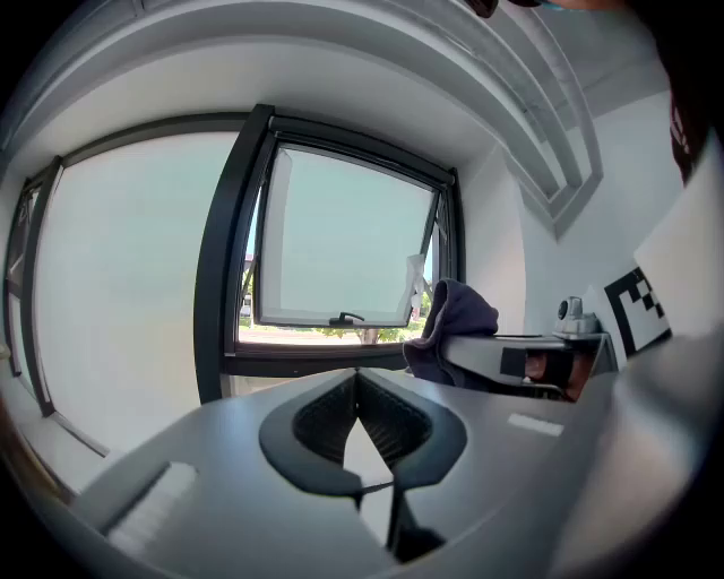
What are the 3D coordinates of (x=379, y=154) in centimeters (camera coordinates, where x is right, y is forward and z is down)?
(8.3, 59.1, -54.6)

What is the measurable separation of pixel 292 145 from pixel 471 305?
809 millimetres

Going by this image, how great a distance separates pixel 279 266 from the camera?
0.693 metres

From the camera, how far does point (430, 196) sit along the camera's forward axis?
81.9cm

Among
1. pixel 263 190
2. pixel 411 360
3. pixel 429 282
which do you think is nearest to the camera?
pixel 411 360

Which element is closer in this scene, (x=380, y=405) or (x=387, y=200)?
(x=380, y=405)

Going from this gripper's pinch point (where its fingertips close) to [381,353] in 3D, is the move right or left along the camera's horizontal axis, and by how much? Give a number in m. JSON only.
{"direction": "right", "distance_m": 0.071}

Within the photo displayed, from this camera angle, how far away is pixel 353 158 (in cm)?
63.4

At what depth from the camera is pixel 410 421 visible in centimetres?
6.5

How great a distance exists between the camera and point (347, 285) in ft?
2.651

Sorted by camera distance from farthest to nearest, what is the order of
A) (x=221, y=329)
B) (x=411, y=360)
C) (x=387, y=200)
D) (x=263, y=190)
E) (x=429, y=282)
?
(x=429, y=282), (x=387, y=200), (x=263, y=190), (x=221, y=329), (x=411, y=360)

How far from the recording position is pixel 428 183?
722 mm

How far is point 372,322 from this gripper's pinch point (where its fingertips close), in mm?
798

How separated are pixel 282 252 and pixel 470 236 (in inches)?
32.75

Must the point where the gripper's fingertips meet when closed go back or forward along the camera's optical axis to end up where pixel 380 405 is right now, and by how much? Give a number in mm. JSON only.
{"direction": "back", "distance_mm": 27}

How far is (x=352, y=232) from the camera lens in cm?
75.4

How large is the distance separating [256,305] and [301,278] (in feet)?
0.780

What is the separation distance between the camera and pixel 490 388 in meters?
0.108

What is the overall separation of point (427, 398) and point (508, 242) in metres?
0.739

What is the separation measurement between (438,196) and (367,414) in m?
0.986

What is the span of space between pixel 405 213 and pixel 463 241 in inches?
12.33

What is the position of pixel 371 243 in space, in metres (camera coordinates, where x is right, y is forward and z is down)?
(0.059, 0.794, -0.210)

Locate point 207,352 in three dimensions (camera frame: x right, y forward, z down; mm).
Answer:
(-406, 351, 174)

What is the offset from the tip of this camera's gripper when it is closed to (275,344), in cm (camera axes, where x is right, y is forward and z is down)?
(-26.5, 36.9, 12.1)

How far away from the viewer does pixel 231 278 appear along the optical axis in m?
0.408

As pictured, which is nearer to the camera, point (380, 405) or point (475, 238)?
point (380, 405)

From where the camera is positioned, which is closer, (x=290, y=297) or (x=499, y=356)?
(x=499, y=356)
